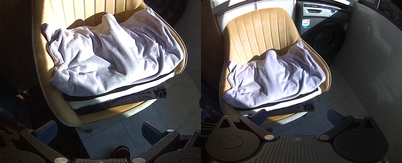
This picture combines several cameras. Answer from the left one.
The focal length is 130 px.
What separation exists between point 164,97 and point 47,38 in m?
0.475

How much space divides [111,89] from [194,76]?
1.096 metres

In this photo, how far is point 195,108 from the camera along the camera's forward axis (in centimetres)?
93.9

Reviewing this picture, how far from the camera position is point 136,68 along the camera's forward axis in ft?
1.185

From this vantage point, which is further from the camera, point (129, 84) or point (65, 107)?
point (129, 84)

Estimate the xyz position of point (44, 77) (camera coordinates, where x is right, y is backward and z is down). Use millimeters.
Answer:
(-138, -310, -12)

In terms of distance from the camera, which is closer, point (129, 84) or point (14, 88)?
point (129, 84)

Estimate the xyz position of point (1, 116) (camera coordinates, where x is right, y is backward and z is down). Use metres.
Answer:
(-0.514, -0.535, 0.174)

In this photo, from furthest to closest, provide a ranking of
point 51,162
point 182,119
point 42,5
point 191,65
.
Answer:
point 191,65
point 182,119
point 42,5
point 51,162

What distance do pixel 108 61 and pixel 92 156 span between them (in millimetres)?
621

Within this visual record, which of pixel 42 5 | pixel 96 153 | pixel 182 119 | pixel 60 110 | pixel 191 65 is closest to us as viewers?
pixel 60 110

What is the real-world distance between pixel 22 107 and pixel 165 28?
2.969ft

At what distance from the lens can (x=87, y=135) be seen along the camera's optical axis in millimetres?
779

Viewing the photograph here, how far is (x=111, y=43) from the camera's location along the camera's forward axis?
389mm

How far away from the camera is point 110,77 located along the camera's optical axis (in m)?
0.357

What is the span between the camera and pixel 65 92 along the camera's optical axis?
32.9 cm

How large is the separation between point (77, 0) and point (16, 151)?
53.4cm

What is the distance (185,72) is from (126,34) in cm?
97.3

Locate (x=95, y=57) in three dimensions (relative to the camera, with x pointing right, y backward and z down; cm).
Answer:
(-1.4, -38.8, -7.0)

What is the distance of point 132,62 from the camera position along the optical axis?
0.363 meters

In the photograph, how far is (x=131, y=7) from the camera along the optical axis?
0.518 metres

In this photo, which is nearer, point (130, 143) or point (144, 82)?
point (144, 82)

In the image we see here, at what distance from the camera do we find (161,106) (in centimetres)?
91.3
